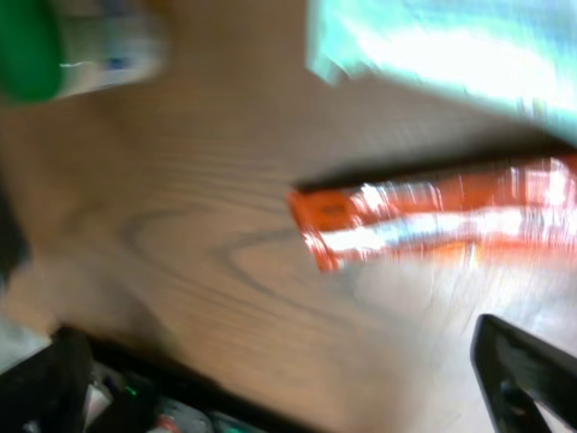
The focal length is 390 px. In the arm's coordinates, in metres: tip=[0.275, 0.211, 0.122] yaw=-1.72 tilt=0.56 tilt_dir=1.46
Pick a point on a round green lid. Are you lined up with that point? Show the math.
Round green lid: pixel (16, 24)
Where the gripper would land: (410, 192)
Error right in the image ≈ -0.157 m
Error up in the image ≈ 0.074 m
Image right, in the arm's axes = (cos(yaw), sin(yaw)) = (cos(-1.72), sin(-1.72)) = (-0.149, -0.989)
Image up, in the arm's axes = (-sin(yaw), cos(yaw)) = (0.989, -0.149)
Move = error right * image right + error up * image up = -0.157 * (-0.149, -0.989) + 0.074 * (0.989, -0.149) = (0.097, 0.144) m
Goal = tip + move = (0.275, 0.211) + (0.097, 0.144) = (0.372, 0.355) m
Length of the move = sqrt(0.097^2 + 0.144^2) = 0.174 m
Lined up (within 0.02 m)? 0.174 >= 0.02, so no
